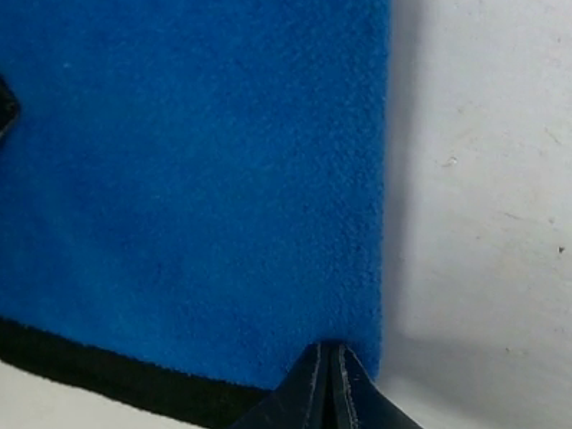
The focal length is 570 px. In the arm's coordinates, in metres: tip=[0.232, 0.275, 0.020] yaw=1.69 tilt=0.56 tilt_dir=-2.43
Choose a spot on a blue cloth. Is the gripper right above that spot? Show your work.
Blue cloth: pixel (176, 208)
Going straight down, the gripper lands at: (340, 340)
Offset right in the picture: about -0.045 m
Offset up in the picture: about 0.036 m
Picture right, in the arm's axes = (cos(yaw), sin(yaw)) = (cos(1.69), sin(1.69)) = (-0.119, 0.993)
Picture up, in the arm's axes = (-sin(yaw), cos(yaw)) = (-0.993, -0.119)
Move = offset right * picture right + offset up * picture up = -0.045 * (-0.119, 0.993) + 0.036 * (-0.993, -0.119) = (-0.030, -0.049) m
New position = tip + move = (0.232, 0.275) + (-0.030, -0.049) = (0.202, 0.226) m
Distance to move = sqrt((-0.030)^2 + (-0.049)^2) = 0.057 m
Lined up (within 0.02 m)? 0.057 >= 0.02, so no
